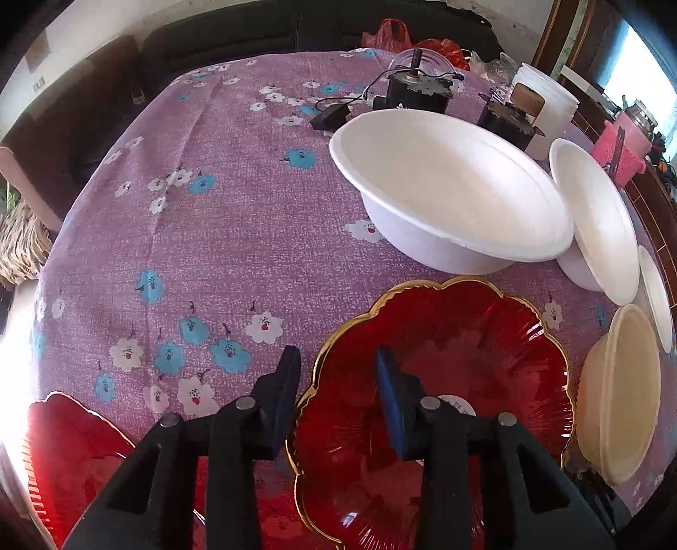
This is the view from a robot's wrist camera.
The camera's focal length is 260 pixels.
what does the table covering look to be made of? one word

fabric

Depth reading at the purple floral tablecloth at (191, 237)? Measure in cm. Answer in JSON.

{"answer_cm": 15.8}

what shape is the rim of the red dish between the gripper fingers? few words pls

round with scalloped edges

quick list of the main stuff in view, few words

bowls, red dishes, tablecloth, sofa, plastic bags, gripper

